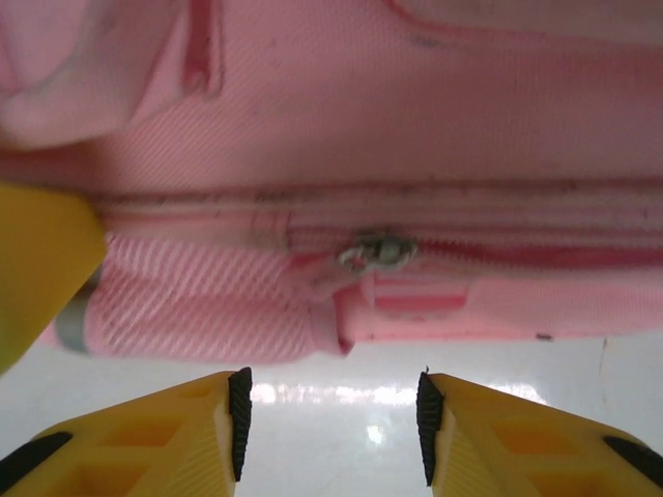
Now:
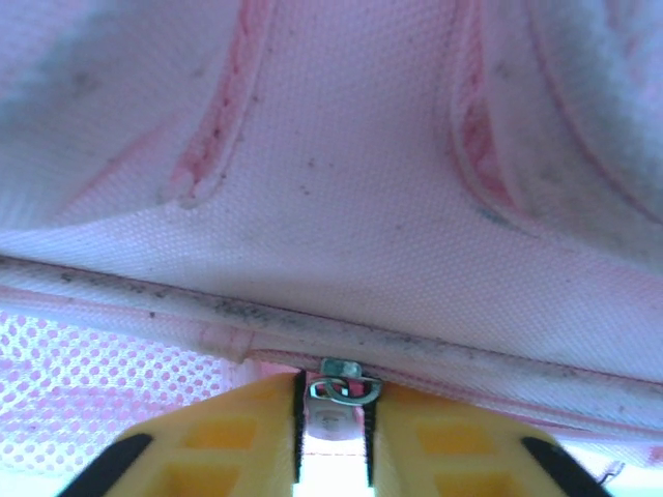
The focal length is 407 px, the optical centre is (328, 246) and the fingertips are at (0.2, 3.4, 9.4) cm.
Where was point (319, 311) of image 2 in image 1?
[329, 176]
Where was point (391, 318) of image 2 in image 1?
[386, 168]
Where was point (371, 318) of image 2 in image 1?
[371, 172]
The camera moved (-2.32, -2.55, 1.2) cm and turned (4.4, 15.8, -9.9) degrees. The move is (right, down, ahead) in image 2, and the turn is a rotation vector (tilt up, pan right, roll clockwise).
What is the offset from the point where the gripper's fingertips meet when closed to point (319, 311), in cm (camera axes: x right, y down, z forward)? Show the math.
Match in image 1: (329, 176)
Lens distortion: small
Without the rotation = (329, 176) rotated by (-4.4, -15.8, 9.9) degrees = (225, 197)
Disparity in y = 197 − 311 = -114 px
Pixels from centre = 197 − 246 = -49 px
Depth = (focal length × move down − pixels from centre × move ahead) ÷ disparity = (407 × (-2.55) − (-49) × 1.2) ÷ (-114) = (-1037.85 − (-58.8)) ÷ (-114) = -979.05 ÷ (-114) = 8.6 cm
Right of the camera = (x − centre x) × depth ÷ focal length = (319 − 328) × 8.6 ÷ 407 = -0.2 cm
Down from the camera = (y − centre y) × depth ÷ focal length = (311 − 246) × 8.6 ÷ 407 = 1.4 cm
Offset = (right, down, depth) − fingertips = (-0.2, 1.4, 8.6) − (0.2, 3.4, 9.4) = (-0.4, -2.0, -0.8) cm
Between the fingers? no
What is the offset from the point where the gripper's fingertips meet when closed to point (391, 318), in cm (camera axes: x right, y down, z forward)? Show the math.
Match in image 1: (386, 168)
Lens distortion: small
Without the rotation = (386, 168) rotated by (-4.4, -15.8, 9.9) degrees = (283, 202)
Disparity in y = 202 − 318 = -116 px
Pixels from centre = 202 − 246 = -44 px
Depth = (focal length × move down − pixels from centre × move ahead) ÷ disparity = (407 × (-2.55) − (-44) × 1.2) ÷ (-116) = (-1037.85 − (-52.8)) ÷ (-116) = -985.05 ÷ (-116) = 8.5 cm
Right of the camera = (x − centre x) × depth ÷ focal length = (391 − 328) × 8.5 ÷ 407 = 1.3 cm
Down from the camera = (y − centre y) × depth ÷ focal length = (318 − 246) × 8.5 ÷ 407 = 1.5 cm
Offset = (right, down, depth) − fingertips = (1.3, 1.5, 8.5) − (0.2, 3.4, 9.4) = (1.1, -1.9, -0.9) cm
Between the fingers? no
